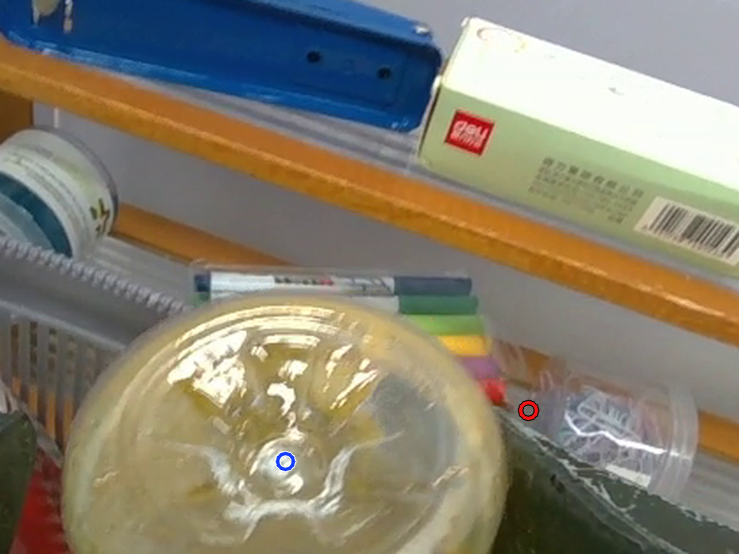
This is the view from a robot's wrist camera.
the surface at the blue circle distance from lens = 0.105 meters
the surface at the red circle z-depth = 0.342 meters
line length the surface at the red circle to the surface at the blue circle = 0.253 meters
